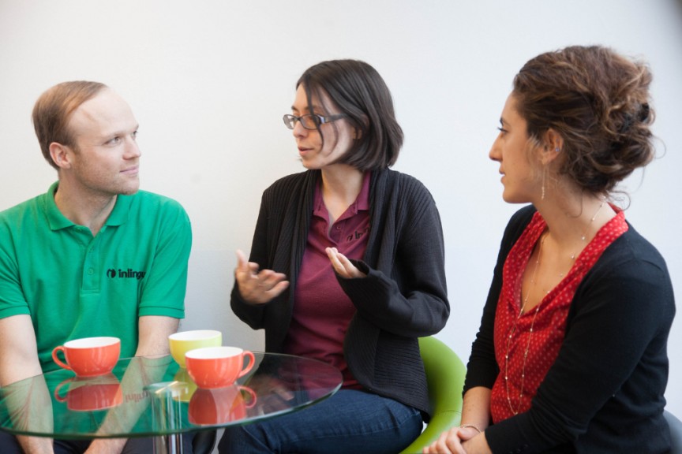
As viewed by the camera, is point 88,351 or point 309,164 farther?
point 309,164

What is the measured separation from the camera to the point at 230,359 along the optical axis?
134cm

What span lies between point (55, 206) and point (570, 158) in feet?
4.87

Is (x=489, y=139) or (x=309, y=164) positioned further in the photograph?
(x=489, y=139)

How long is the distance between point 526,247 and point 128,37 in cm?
153

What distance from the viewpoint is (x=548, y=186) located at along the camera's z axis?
1372mm

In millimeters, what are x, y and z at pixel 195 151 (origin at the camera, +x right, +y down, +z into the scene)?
(-502, -260, 2293)

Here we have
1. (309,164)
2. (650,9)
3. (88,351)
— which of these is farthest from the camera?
(650,9)

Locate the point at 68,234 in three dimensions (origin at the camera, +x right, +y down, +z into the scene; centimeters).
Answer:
(-82, 2, 200)

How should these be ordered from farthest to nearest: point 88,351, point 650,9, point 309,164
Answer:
point 650,9
point 309,164
point 88,351

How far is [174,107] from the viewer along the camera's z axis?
89.8 inches

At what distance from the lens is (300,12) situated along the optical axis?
7.41 feet

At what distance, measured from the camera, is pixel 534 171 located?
137 centimetres

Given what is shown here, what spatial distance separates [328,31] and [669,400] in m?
1.77

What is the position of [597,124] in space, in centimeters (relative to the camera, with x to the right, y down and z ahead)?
(49, -19, 126)

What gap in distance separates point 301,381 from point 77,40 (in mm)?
1503

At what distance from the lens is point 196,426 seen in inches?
47.0

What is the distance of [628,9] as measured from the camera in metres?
2.27

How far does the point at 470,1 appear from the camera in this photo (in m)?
2.26

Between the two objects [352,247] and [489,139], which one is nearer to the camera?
[352,247]

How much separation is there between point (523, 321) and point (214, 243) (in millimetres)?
1236

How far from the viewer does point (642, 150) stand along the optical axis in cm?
128

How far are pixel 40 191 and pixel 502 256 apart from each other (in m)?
1.62
